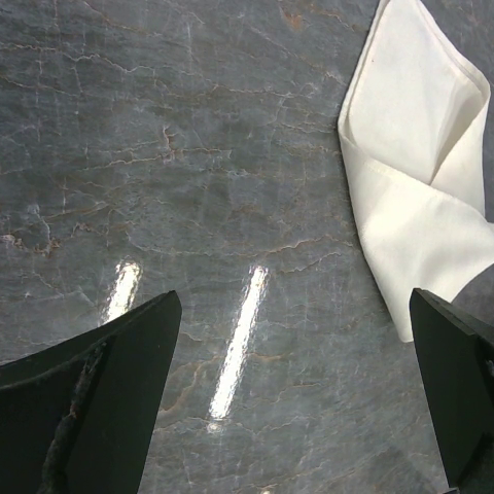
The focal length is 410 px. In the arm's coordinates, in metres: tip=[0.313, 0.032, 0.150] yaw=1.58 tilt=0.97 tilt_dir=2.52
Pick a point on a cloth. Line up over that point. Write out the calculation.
Cloth: at (412, 117)
Spot straight below the gripper: (150, 253)
Offset right in the picture ≈ 0.275 m
Offset up in the picture ≈ 0.112 m
Picture right, in the arm's axes = (cos(yaw), sin(yaw)) = (cos(1.58), sin(1.58)) = (-0.009, 1.000)
Picture up, in the arm's axes = (-sin(yaw), cos(yaw)) = (-1.000, -0.009)
Move = offset right × picture right + offset up × picture up = 0.275 × (-0.009, 1.000) + 0.112 × (-1.000, -0.009) = (-0.114, 0.274) m
Target = tip + move = (0.313, 0.032) + (-0.114, 0.274) = (0.199, 0.306) m
Distance to move = √((-0.114)² + 0.274²) = 0.297 m
Lined up before the move (within 0.02 m)? 0.297 ≥ 0.02, so no
